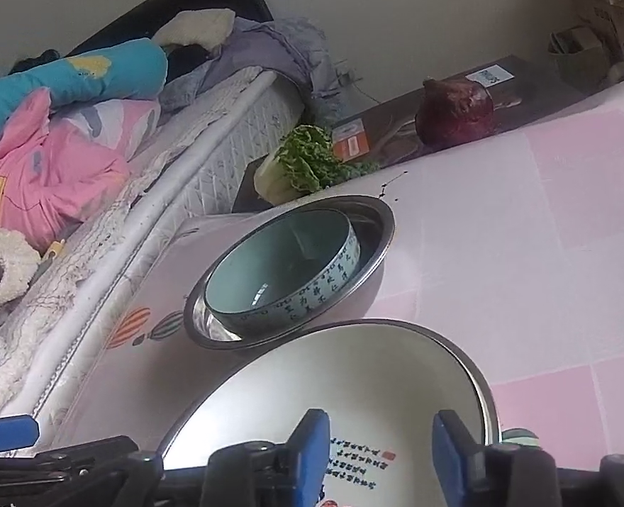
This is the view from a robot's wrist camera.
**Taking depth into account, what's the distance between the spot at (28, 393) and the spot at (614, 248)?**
23 inches

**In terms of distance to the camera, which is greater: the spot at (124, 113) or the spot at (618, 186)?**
the spot at (124, 113)

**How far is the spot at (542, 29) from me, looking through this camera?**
64 inches

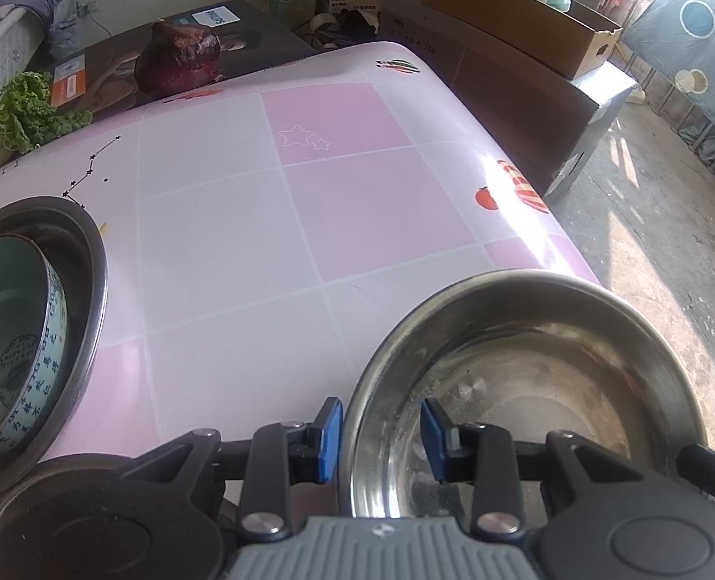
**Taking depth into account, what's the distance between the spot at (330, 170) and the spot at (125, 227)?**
6 inches

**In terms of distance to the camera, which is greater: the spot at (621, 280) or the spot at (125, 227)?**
the spot at (621, 280)

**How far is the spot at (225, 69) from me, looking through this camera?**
17 inches

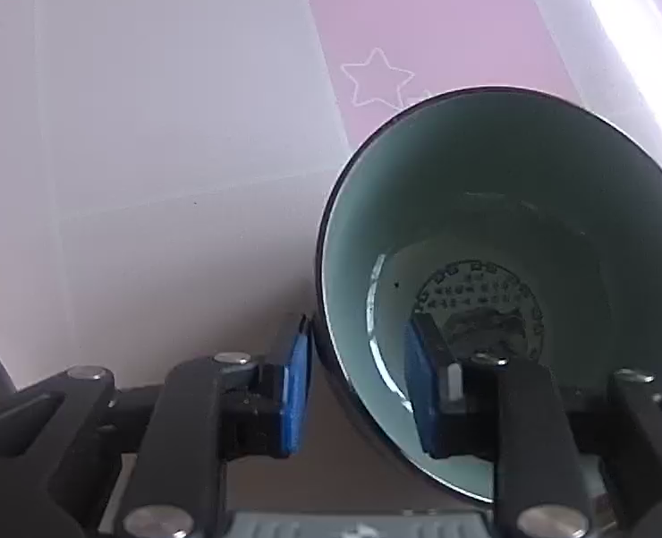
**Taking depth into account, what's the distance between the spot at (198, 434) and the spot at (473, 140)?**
4 inches

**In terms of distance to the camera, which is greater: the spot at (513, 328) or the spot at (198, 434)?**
the spot at (513, 328)

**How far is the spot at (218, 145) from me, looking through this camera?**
9 inches

